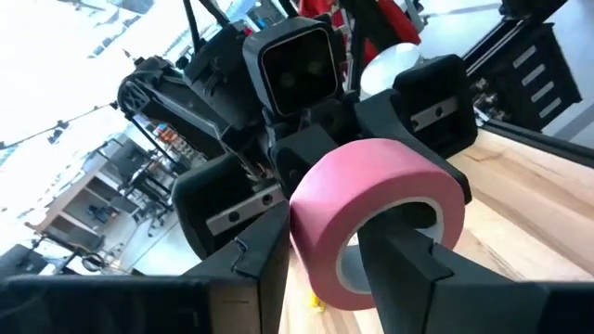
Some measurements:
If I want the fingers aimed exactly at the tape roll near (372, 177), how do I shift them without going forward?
1.1 cm right, 2.4 cm up.

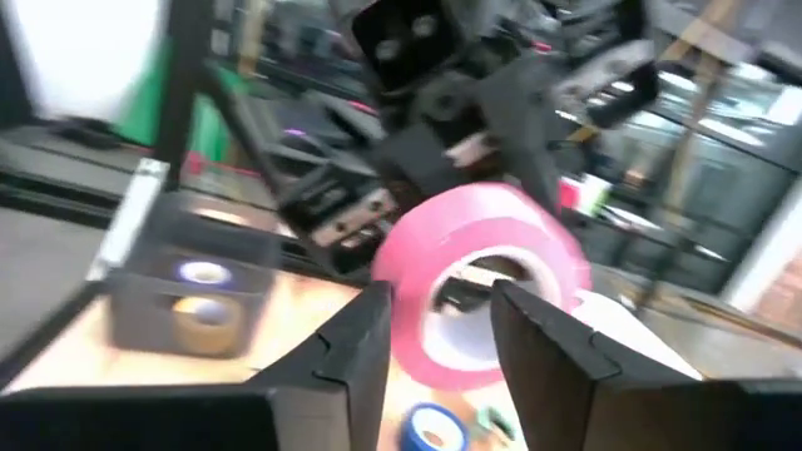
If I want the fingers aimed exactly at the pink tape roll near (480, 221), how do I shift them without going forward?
0.8 cm right, 1.9 cm up.

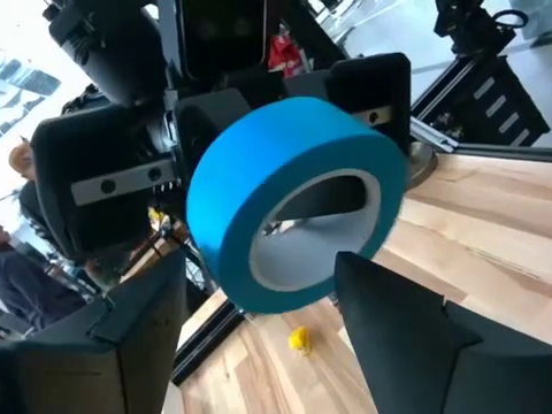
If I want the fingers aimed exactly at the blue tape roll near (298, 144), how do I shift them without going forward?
0.6 cm right, 4.0 cm up.

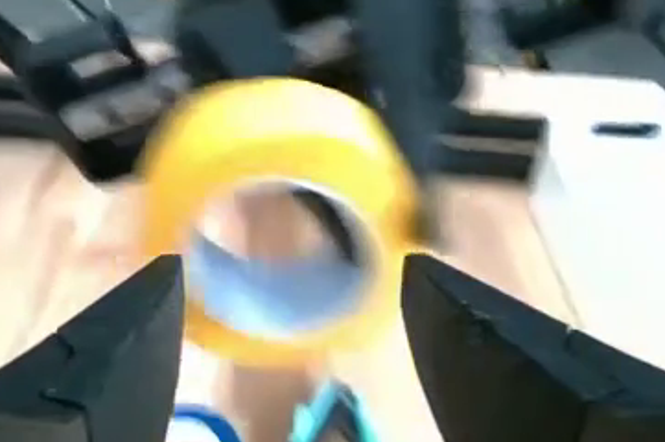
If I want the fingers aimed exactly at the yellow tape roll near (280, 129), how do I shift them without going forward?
0.4 cm left, 2.5 cm up.

